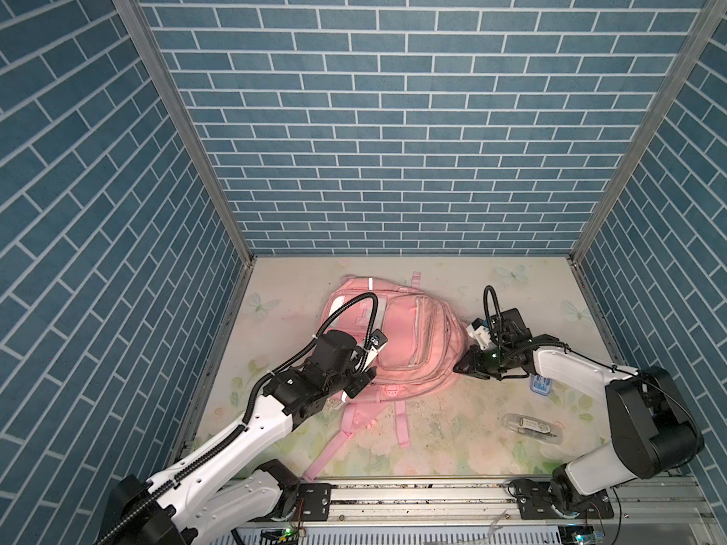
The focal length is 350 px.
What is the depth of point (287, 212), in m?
1.12
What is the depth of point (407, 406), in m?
0.89
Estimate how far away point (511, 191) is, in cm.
107.3
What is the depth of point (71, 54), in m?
0.61
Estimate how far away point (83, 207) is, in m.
0.62
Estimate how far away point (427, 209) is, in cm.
112.1
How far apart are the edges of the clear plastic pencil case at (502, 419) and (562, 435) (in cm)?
14.6
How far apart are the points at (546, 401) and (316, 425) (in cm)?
59.4
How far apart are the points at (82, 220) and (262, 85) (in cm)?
48.9
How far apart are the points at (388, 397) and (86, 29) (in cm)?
94.7
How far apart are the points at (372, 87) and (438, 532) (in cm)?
101.2
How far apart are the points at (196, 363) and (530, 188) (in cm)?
110.5
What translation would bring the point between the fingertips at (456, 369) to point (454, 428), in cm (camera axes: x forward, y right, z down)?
-3.6, -1.2, 13.9
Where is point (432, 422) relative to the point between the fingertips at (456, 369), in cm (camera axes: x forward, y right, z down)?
-2.8, -6.5, 12.7
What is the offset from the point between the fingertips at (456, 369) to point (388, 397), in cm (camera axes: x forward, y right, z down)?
-2.5, -17.7, 6.6
